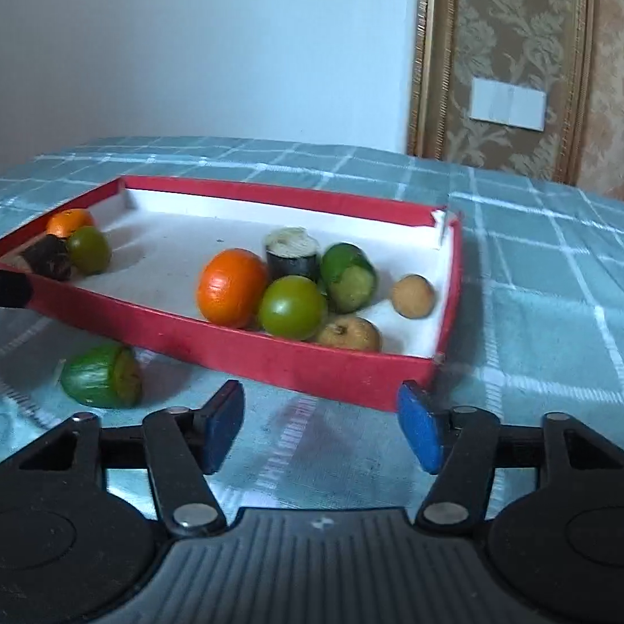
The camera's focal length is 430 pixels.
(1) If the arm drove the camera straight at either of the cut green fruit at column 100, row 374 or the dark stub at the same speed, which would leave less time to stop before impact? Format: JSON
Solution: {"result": "the cut green fruit"}
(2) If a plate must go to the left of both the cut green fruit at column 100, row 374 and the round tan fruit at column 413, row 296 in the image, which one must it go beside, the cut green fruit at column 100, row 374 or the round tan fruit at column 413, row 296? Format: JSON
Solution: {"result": "the cut green fruit"}
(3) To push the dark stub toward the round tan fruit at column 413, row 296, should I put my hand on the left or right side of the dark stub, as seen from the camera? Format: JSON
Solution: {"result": "left"}
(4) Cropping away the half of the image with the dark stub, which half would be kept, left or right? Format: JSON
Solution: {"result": "right"}
